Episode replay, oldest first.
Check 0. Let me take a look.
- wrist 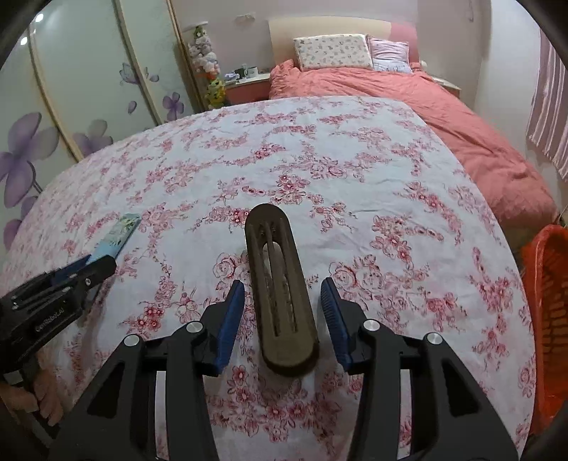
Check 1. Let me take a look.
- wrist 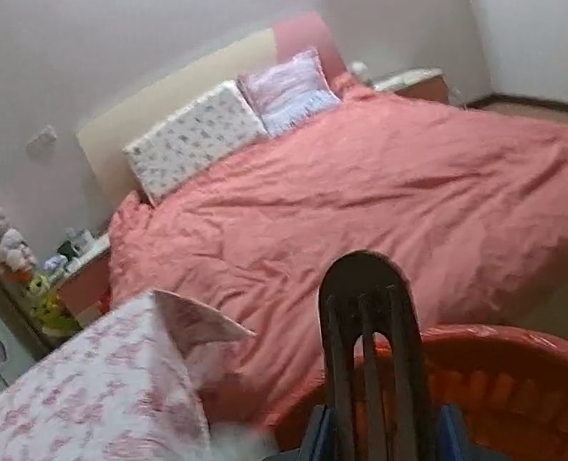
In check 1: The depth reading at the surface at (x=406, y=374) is 4.5 inches.
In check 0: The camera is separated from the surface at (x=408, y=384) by 3.4 inches.
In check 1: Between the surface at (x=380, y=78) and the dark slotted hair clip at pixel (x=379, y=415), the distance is 106.6 inches.
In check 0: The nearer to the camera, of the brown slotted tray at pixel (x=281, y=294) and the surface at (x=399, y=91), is the brown slotted tray at pixel (x=281, y=294).
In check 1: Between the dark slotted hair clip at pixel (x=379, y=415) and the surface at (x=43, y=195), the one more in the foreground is the dark slotted hair clip at pixel (x=379, y=415).
